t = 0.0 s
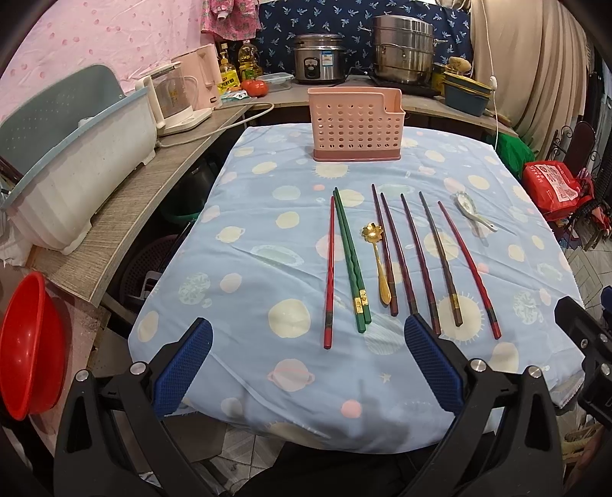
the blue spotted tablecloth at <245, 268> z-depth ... 29.6 centimetres
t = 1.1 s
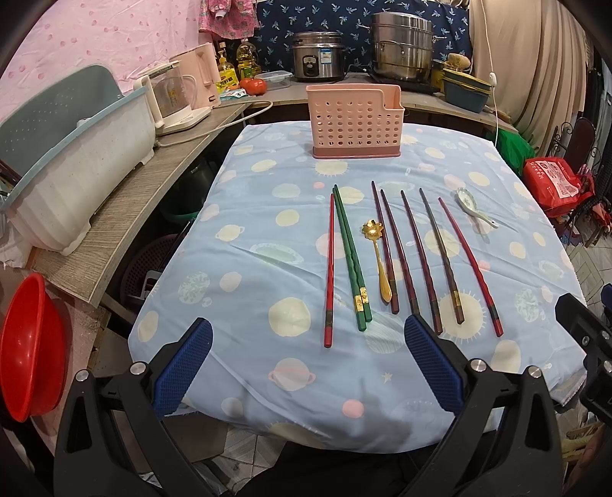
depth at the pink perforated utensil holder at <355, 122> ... 38.9 centimetres
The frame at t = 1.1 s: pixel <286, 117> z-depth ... 78.5 centimetres
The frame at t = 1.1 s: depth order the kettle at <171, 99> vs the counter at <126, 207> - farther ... the kettle
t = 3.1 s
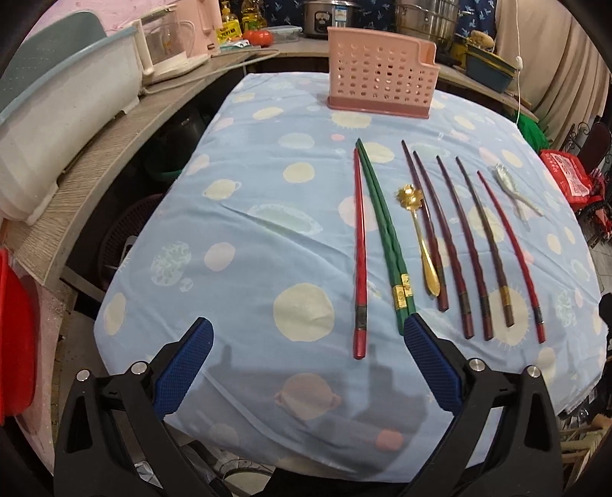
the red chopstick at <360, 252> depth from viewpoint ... 19.6 centimetres
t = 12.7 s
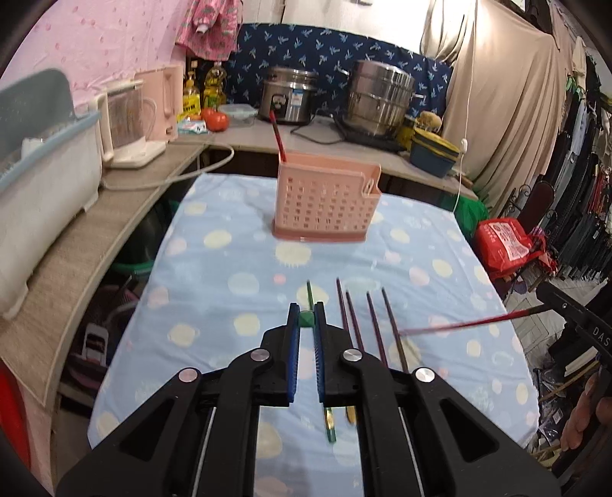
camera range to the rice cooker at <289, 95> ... 81.6 centimetres
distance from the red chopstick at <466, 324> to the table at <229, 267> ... 42.7 centimetres
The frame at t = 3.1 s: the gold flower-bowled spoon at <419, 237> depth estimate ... 20.4 centimetres
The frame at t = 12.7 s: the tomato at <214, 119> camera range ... 71.6 centimetres
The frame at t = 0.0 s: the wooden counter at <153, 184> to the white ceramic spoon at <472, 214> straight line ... 56.2 centimetres
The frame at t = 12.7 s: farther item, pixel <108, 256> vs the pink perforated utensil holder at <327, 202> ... the pink perforated utensil holder at <327, 202>
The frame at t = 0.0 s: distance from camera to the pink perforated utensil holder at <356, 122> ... 38.9 centimetres
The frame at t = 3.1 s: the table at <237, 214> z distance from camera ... 22.4 centimetres
